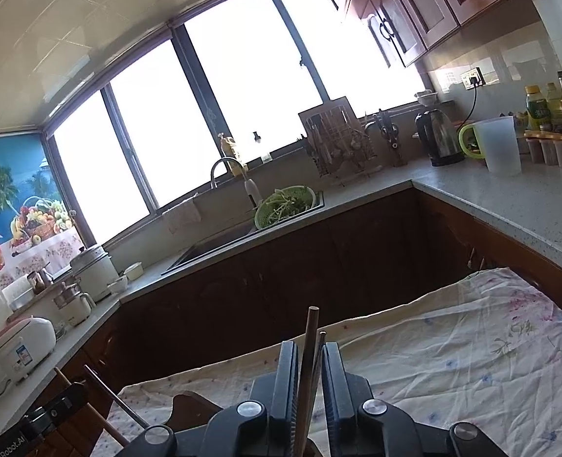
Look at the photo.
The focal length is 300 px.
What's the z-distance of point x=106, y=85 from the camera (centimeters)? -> 177.2 cm
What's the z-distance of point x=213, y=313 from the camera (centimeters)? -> 127.8 cm
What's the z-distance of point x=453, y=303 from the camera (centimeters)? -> 37.3 cm
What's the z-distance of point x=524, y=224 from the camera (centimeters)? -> 39.3 cm
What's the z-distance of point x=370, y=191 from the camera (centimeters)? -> 110.6 cm
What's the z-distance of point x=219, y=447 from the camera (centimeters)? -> 5.4 cm
